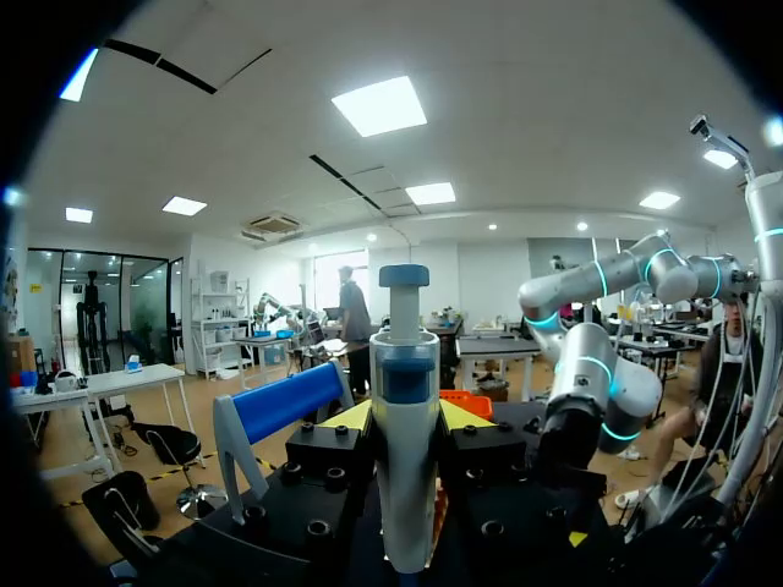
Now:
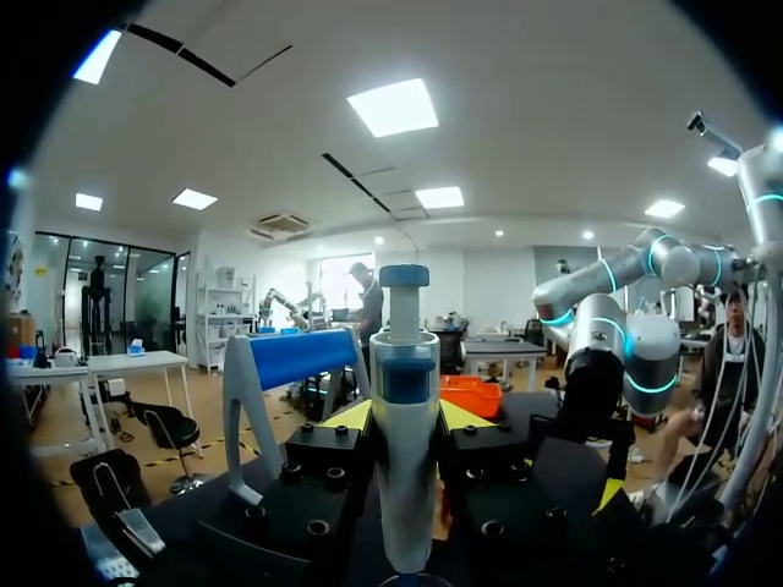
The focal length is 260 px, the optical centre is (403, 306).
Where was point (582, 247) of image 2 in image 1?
[577, 238]
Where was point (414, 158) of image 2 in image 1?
[403, 156]
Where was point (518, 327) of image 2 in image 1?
[514, 320]
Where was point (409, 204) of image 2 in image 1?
[400, 201]
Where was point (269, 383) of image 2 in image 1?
[256, 434]
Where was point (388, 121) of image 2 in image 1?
[375, 121]
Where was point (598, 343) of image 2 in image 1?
[581, 389]
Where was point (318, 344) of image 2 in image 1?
[303, 386]
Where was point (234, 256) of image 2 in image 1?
[227, 259]
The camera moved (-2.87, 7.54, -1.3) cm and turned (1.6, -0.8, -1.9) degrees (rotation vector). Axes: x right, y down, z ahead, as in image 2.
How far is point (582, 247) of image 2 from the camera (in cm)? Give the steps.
Same point in image 1: (577, 238)
Lens distortion: too large to triangulate
Depth by eye ≈ 480.4 cm
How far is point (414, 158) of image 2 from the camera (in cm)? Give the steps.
Same point in image 1: (403, 156)
Lens distortion: too large to triangulate
Depth by eye ≈ 239.3 cm
